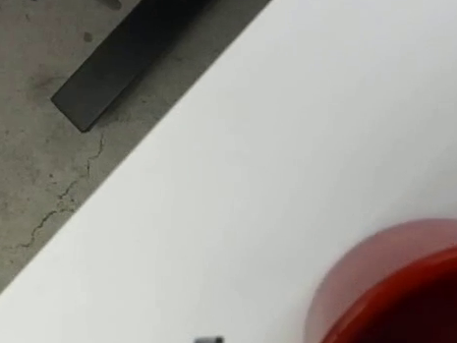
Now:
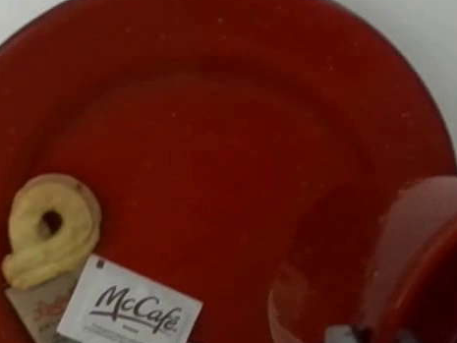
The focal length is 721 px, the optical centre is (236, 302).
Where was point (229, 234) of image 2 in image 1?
out of view
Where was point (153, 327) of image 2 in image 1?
out of view
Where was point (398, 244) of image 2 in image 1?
moved
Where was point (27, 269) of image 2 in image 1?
out of view
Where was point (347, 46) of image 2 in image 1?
out of view
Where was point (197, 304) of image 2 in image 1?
out of view
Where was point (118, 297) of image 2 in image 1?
out of view
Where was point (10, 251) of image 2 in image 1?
out of view
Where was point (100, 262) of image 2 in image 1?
out of view
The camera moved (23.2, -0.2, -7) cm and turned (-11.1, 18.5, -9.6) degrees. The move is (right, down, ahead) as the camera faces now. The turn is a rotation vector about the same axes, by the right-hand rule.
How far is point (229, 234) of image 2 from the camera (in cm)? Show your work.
Match in image 1: out of view, so can't triangulate
Estimated depth ≈ 34.3 cm
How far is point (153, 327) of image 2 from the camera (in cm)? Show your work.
Match in image 1: out of view, so can't triangulate
Estimated depth ≈ 35.5 cm
